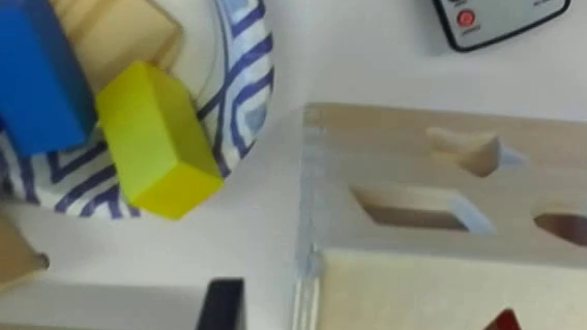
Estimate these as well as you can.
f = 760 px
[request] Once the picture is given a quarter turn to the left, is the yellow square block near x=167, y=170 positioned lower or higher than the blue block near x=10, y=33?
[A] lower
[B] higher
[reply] [B] higher
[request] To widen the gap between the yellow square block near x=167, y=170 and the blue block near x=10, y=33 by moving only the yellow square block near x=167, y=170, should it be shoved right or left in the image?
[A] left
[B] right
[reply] [B] right
